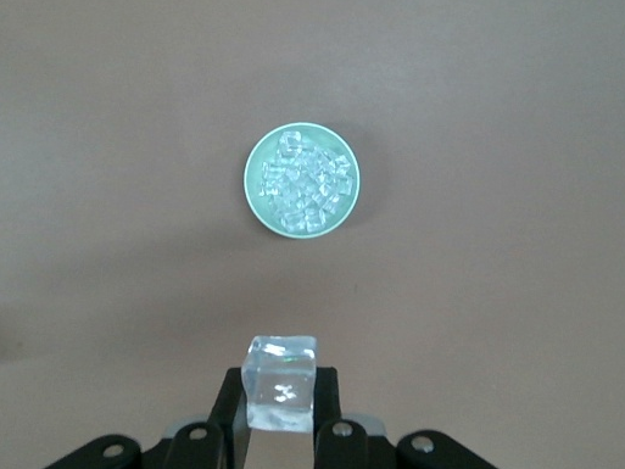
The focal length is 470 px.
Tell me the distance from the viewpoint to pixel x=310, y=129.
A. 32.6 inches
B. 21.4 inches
B
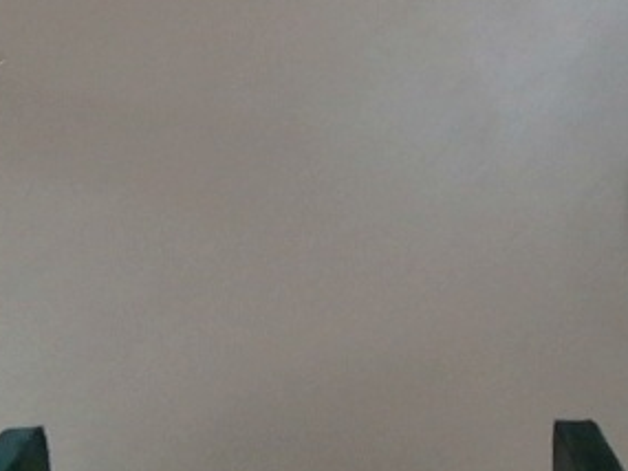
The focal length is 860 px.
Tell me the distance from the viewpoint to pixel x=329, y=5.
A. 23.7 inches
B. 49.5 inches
A
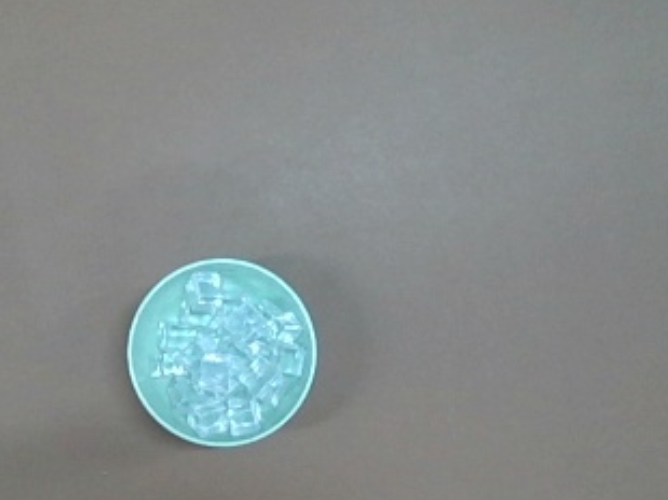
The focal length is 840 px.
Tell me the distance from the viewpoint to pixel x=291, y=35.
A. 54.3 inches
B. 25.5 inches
B
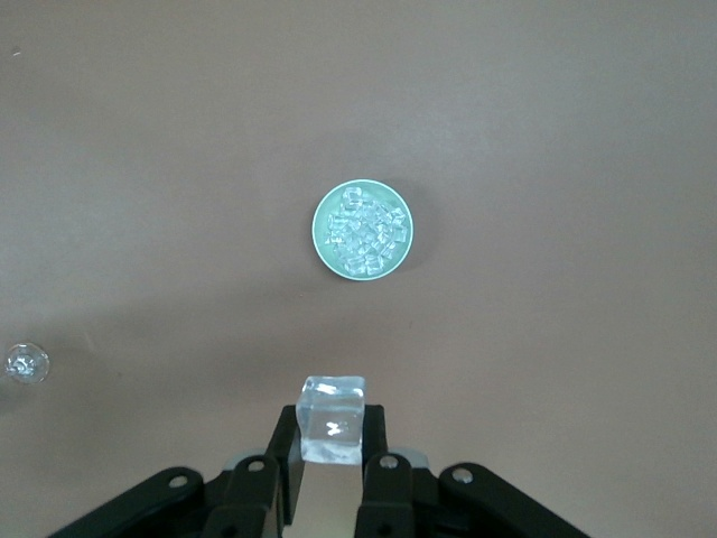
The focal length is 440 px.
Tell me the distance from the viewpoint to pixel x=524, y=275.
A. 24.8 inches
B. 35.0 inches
A
